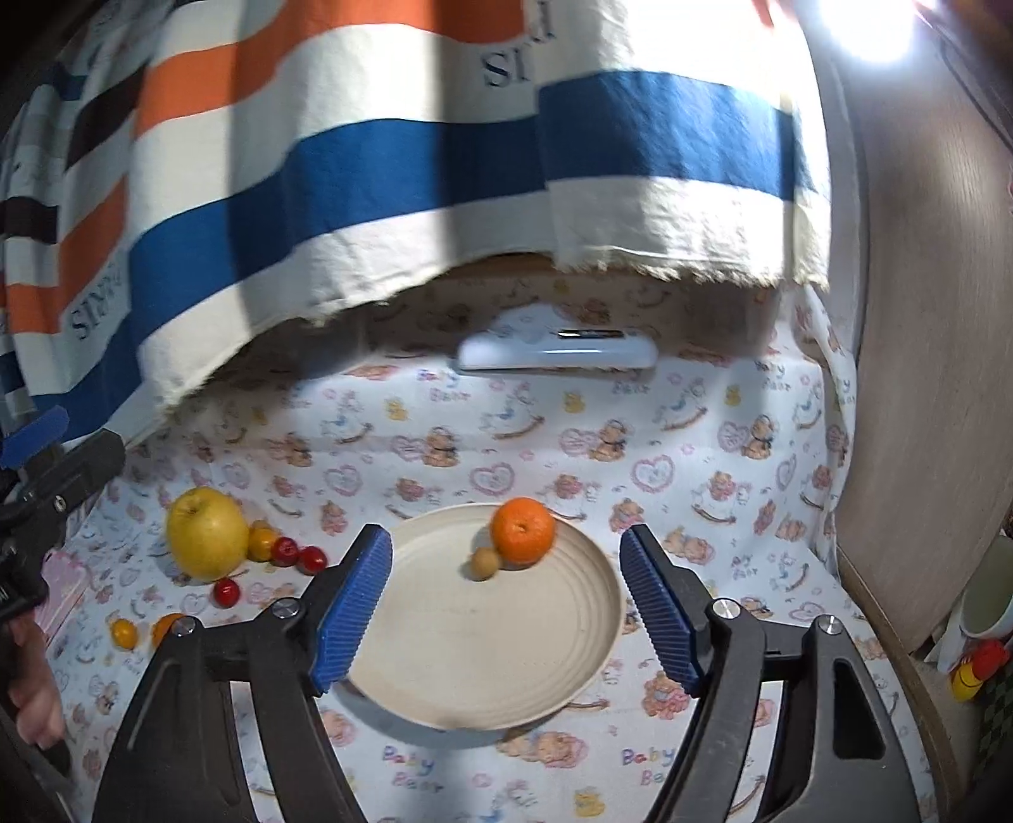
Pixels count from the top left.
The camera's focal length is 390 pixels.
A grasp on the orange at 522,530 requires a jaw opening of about five centimetres.
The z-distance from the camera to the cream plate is twenty-two centimetres.
